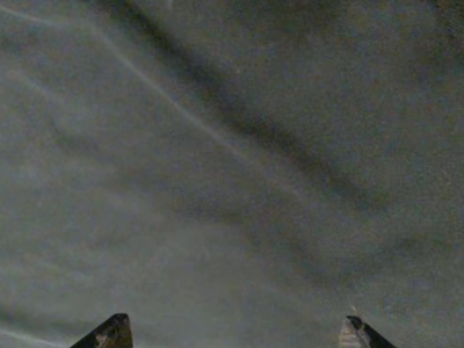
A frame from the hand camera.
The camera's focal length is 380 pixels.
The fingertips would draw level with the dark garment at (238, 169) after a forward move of 0.10 meters.
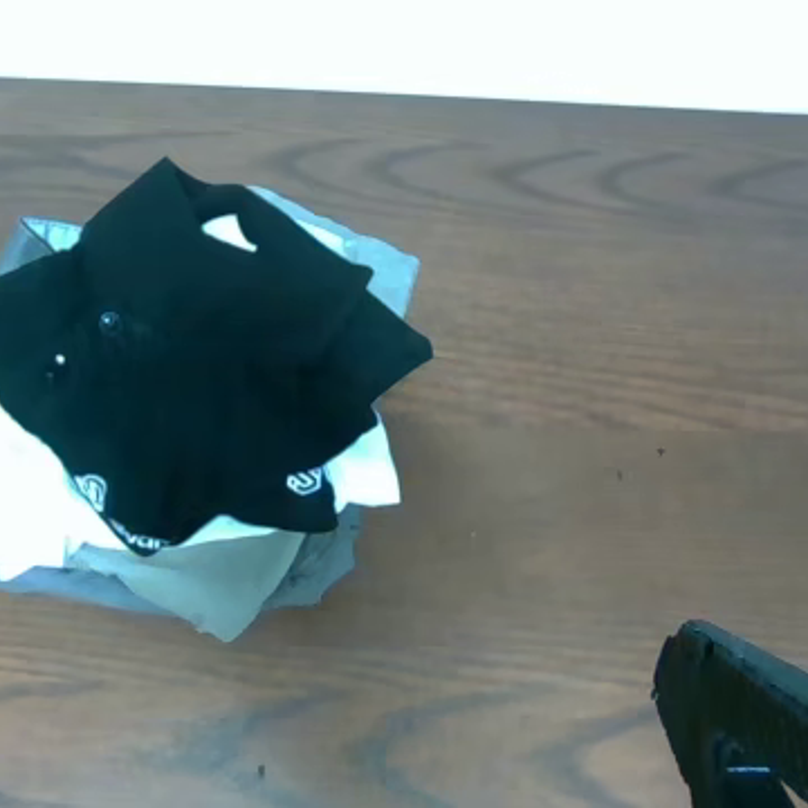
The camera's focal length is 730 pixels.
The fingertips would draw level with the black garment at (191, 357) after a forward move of 0.27 meters.
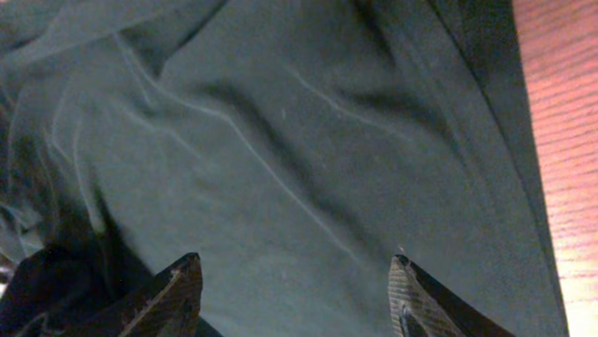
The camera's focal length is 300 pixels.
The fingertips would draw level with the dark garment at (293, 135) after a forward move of 0.11 meters.
